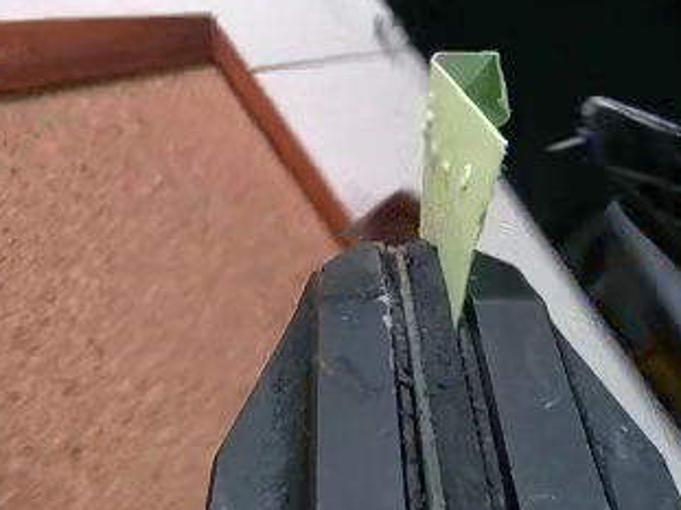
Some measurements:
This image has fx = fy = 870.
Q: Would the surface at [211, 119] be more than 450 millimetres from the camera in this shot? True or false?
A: false
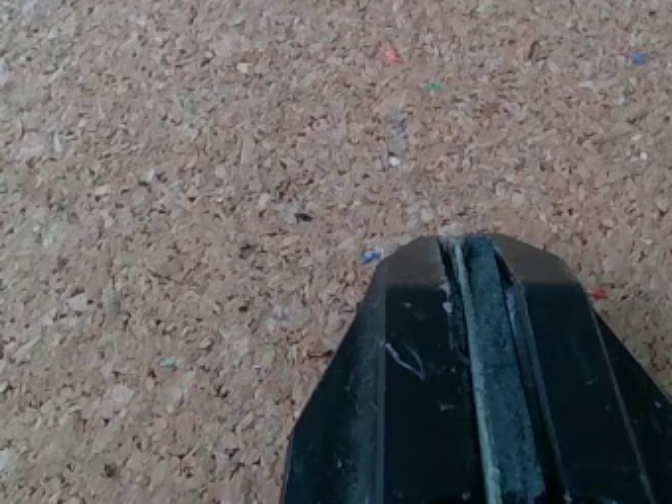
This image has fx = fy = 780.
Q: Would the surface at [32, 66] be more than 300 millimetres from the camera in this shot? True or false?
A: false
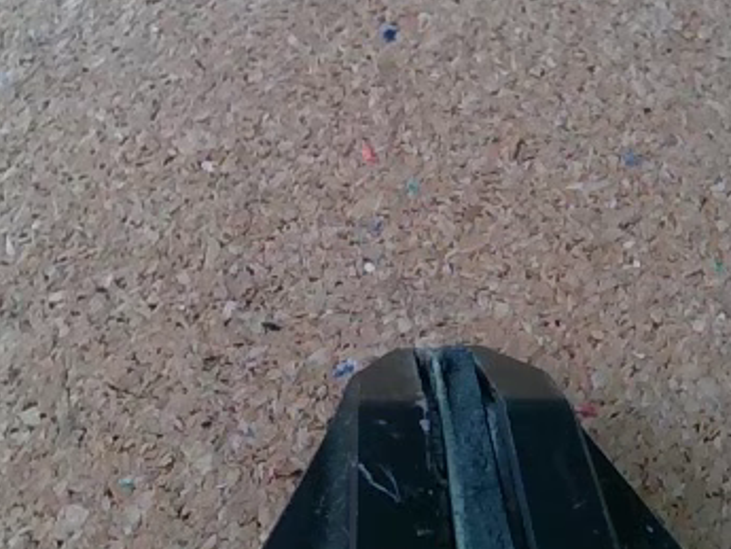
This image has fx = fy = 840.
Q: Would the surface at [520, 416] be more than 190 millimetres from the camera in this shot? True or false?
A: false
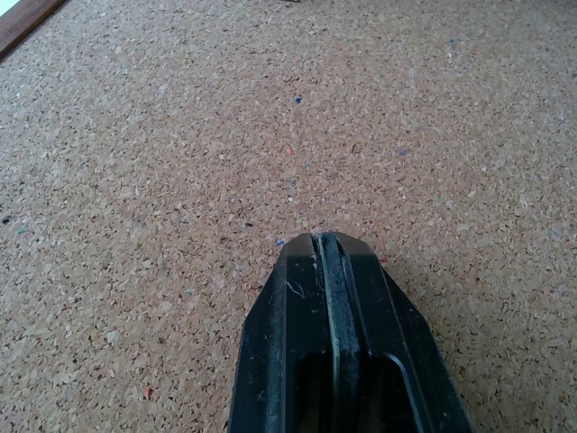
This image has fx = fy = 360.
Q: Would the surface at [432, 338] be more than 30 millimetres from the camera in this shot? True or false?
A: true
